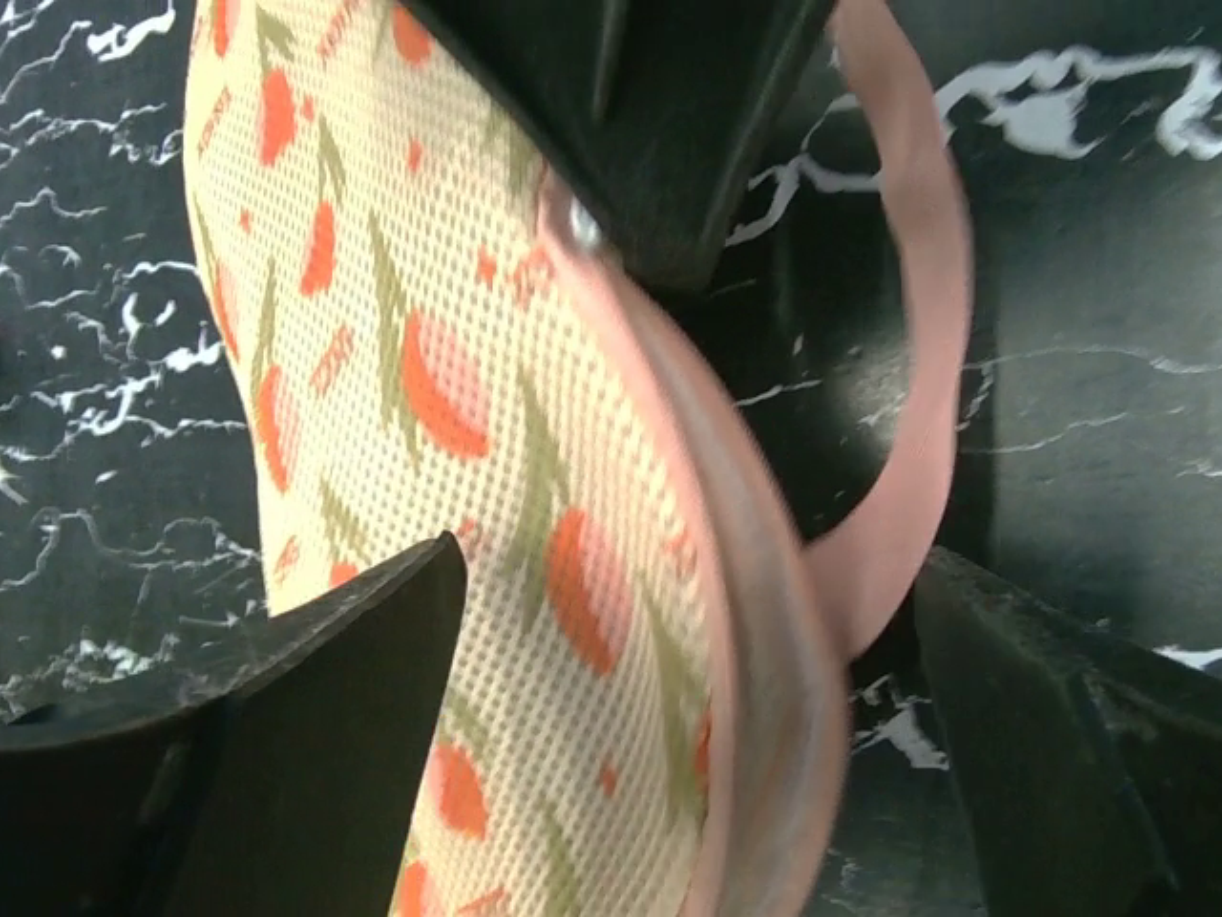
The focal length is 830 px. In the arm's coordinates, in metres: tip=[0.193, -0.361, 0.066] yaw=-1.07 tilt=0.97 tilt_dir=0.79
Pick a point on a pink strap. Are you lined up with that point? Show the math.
Pink strap: at (863, 558)
Going straight down, the gripper lands at: (684, 570)
Offset right in the picture ≈ 0.021 m
Offset up in the picture ≈ -0.001 m
Picture right, in the arm's axes = (cos(yaw), sin(yaw)) = (cos(-1.07), sin(-1.07)) = (0.480, -0.877)
Picture up, in the arm's axes = (-sin(yaw), cos(yaw)) = (0.877, 0.480)
Move = offset right * picture right + offset up * picture up = 0.021 * (0.480, -0.877) + (-0.001) * (0.877, 0.480) = (0.009, -0.019) m
New position = tip + move = (0.193, -0.361) + (0.009, -0.019) = (0.202, -0.380) m
Distance to move = sqrt(0.009^2 + (-0.019)^2) = 0.021 m
Lined up (within 0.02 m)? 0.021 >= 0.02, so no
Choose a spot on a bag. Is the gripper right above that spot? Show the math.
Bag: at (487, 402)
Going straight down, the gripper lands at: (684, 570)
Offset right in the picture ≈ -0.032 m
Offset up in the picture ≈ 0.030 m
Picture right, in the arm's axes = (cos(yaw), sin(yaw)) = (cos(-1.07), sin(-1.07)) = (0.480, -0.877)
Picture up, in the arm's axes = (-sin(yaw), cos(yaw)) = (0.877, 0.480)
Move = offset right * picture right + offset up * picture up = -0.032 * (0.480, -0.877) + 0.030 * (0.877, 0.480) = (0.011, 0.042) m
New position = tip + move = (0.193, -0.361) + (0.011, 0.042) = (0.204, -0.319) m
Distance to move = sqrt(0.011^2 + 0.042^2) = 0.043 m
Lined up (within 0.02 m)? 0.043 >= 0.02, so no
